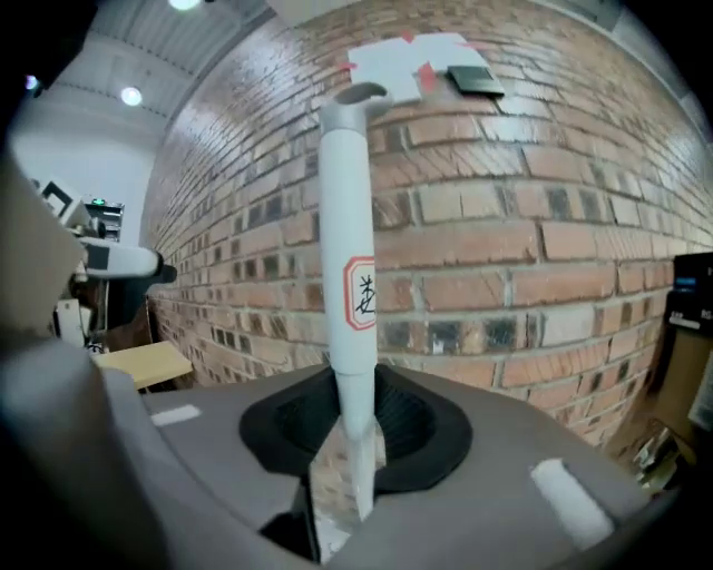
### Distance from camera to pixel 227,239: does it exceed 0.66 m?
No

### Now determine: pixel 296,167 or pixel 208,266, which is farther from the camera?
Pixel 208,266

### Is distance camera to pixel 490,355 smaller than 0.4 m?
Yes

### How far is pixel 314,209 from where the picture was taken (m)?
0.274 m

